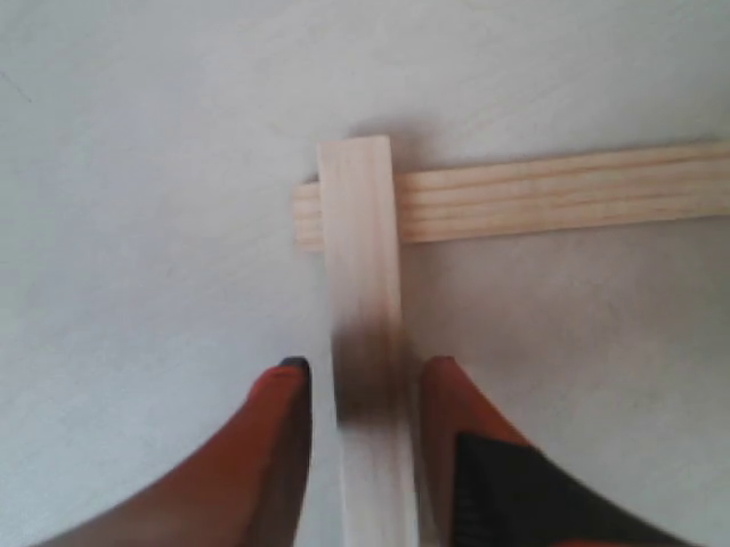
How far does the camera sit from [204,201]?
145 mm

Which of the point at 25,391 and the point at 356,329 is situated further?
the point at 25,391

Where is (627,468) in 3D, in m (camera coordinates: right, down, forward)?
(0.064, 0.053, 0.137)

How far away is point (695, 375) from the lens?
13.6cm

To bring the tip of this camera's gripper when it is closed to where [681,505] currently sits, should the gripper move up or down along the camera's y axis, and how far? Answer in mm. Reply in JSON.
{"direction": "down", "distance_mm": 30}

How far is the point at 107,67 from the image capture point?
0.148 metres

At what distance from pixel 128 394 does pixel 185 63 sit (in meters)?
0.087

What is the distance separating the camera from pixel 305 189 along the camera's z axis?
0.138 meters

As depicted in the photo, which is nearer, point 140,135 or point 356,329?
point 356,329

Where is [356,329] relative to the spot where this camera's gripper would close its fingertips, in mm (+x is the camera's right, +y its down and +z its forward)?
(-3, -14, 5)

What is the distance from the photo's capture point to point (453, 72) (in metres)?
0.143

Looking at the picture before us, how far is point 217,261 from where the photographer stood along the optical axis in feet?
0.472

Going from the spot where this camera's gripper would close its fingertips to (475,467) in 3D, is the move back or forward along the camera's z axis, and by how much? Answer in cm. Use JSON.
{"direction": "back", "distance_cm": 4.2}

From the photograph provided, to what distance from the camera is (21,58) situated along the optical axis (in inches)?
5.88

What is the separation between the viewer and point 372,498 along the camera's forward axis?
0.127 meters

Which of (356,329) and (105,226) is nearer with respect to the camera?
(356,329)

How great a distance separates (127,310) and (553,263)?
10.8 cm

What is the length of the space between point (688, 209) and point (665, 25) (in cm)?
4.8

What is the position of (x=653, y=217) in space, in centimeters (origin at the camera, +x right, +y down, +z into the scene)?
(6.8, -0.7, 13.2)

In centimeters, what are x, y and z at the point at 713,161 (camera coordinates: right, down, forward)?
(8.0, -2.0, 12.9)

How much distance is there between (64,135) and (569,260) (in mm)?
133

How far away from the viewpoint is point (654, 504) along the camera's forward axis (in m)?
0.136

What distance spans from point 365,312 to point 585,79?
0.266ft

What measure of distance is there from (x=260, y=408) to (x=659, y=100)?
0.392 ft

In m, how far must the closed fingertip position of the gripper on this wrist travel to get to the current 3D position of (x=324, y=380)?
0.024
